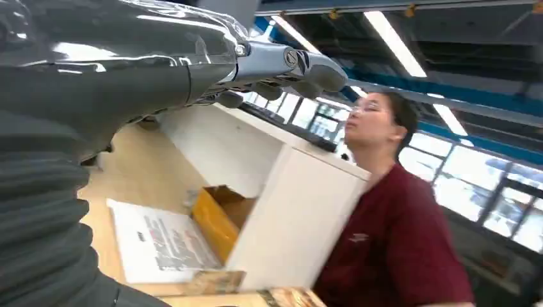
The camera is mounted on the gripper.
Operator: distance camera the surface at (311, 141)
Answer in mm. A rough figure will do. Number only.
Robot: 398
